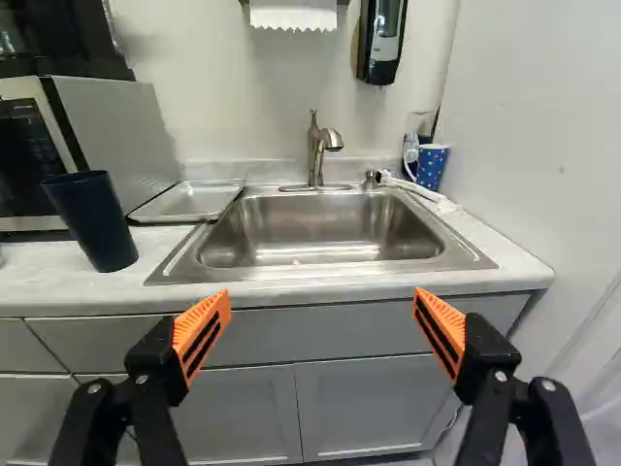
the blue patterned cup @ (x=432, y=168) camera range - 73.5 centimetres
the shallow metal tray @ (x=191, y=203) camera range - 71.2 centimetres
pixel (x=91, y=109) camera range - 47.2 centimetres
the faucet @ (x=317, y=156) camera range - 73.1 centimetres
the steel sink @ (x=320, y=230) camera range - 83.8 centimetres
the dark blue cup @ (x=92, y=221) camera range - 37.6 centimetres
camera-to-pixel (x=97, y=56) distance - 50.5 centimetres
the counter @ (x=292, y=289) range from camera - 39.2 centimetres
